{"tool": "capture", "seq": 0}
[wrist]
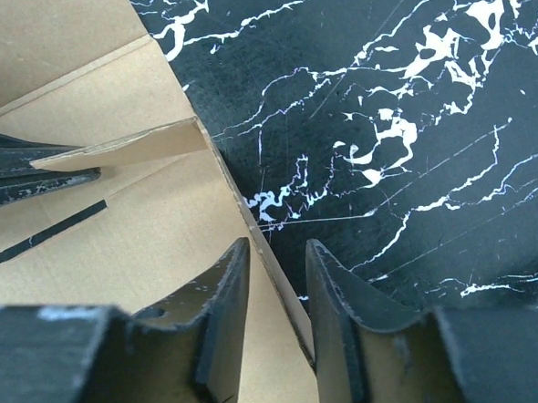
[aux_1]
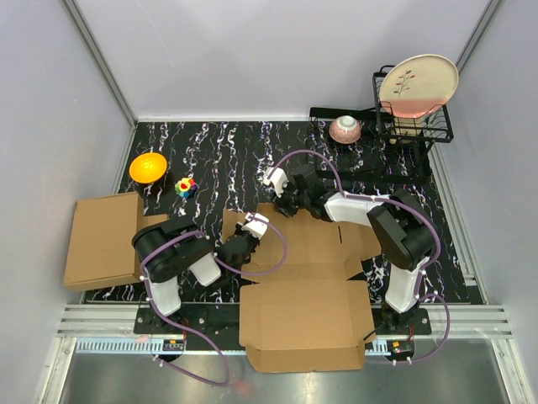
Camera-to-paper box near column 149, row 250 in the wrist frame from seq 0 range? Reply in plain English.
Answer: The z-distance from the camera to the paper box near column 149, row 250 in the wrist frame from seq 0 is 177 millimeters.
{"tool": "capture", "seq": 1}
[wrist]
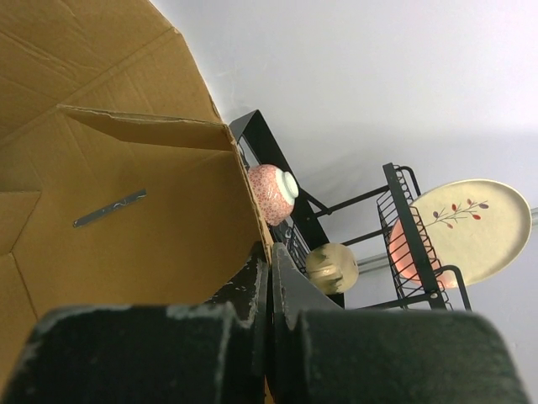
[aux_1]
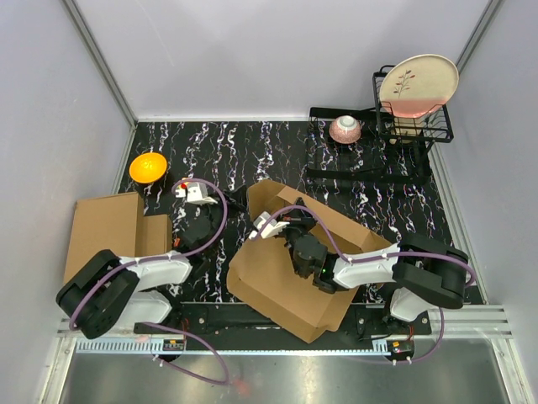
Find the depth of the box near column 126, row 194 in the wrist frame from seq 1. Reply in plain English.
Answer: The estimated depth of the box near column 126, row 194 in the wrist frame from seq 1 from the camera is 199 millimeters.
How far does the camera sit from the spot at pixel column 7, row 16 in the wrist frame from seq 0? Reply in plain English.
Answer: The picture puts the spot at pixel column 7, row 16 in the wrist frame from seq 0 at a depth of 180 millimeters.
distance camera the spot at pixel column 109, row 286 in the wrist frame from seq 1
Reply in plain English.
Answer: The spot at pixel column 109, row 286 in the wrist frame from seq 1 lies at roughly 206 millimeters from the camera.
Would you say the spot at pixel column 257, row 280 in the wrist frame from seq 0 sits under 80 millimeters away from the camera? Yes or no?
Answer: no
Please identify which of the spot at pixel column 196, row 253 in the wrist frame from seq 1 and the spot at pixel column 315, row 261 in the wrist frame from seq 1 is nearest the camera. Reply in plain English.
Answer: Of the spot at pixel column 196, row 253 in the wrist frame from seq 1 and the spot at pixel column 315, row 261 in the wrist frame from seq 1, the one in front from the camera's view is the spot at pixel column 196, row 253 in the wrist frame from seq 1.
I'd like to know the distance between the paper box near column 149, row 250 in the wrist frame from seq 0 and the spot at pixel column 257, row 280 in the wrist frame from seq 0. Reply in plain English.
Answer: Measured point to point, the paper box near column 149, row 250 in the wrist frame from seq 0 and the spot at pixel column 257, row 280 in the wrist frame from seq 0 are 55 millimeters apart.
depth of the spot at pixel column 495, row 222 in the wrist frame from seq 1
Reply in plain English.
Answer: The spot at pixel column 495, row 222 in the wrist frame from seq 1 sits 497 millimeters from the camera.
